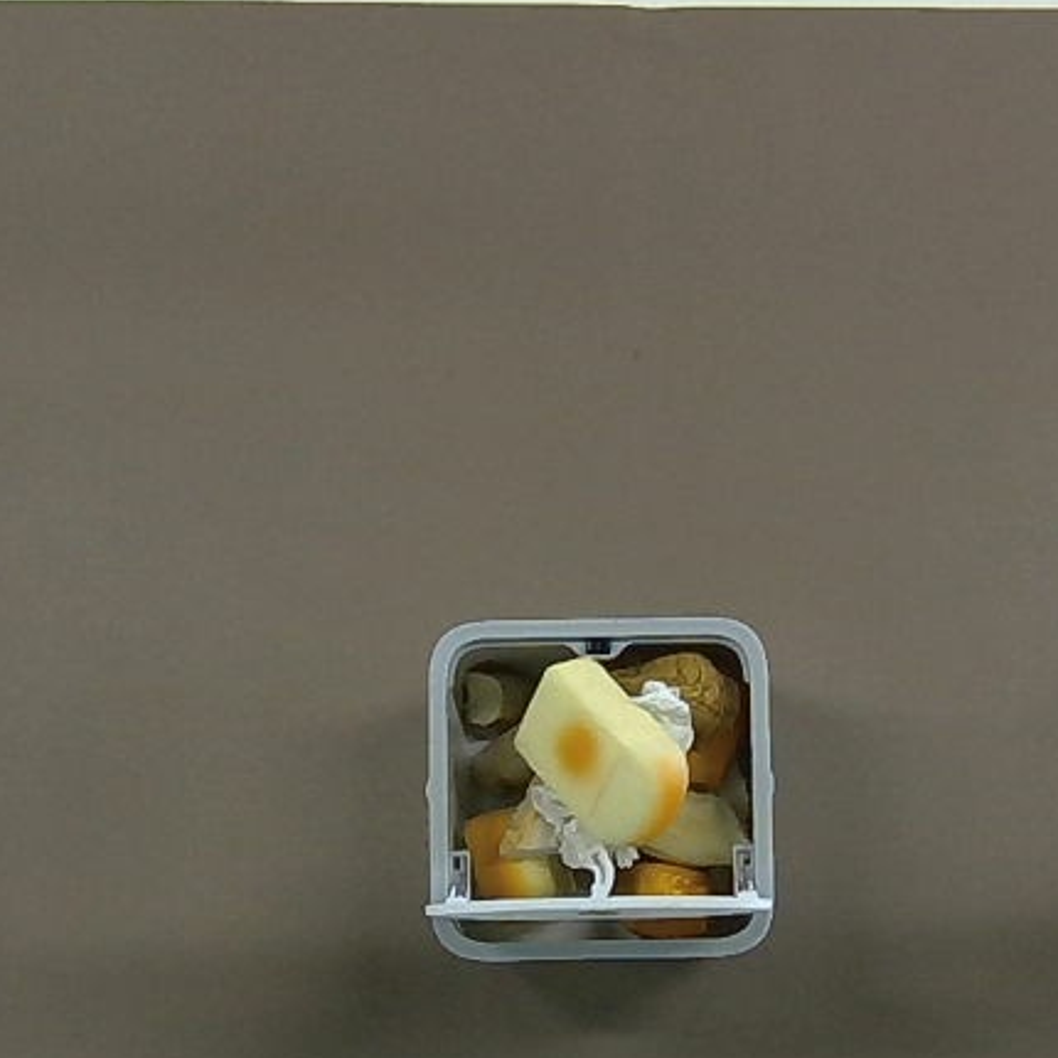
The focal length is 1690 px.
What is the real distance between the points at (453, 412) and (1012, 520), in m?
0.295
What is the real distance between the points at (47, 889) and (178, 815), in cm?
7.5
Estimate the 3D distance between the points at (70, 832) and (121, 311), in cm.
27.4
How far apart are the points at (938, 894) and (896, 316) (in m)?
0.301
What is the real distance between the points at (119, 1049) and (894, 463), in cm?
49.4
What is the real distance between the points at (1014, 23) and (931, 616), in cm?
32.2
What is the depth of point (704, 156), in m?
0.889
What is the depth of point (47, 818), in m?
0.853
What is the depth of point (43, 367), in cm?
88.0
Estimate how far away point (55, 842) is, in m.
0.852
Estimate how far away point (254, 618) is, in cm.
86.9
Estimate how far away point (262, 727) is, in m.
0.857
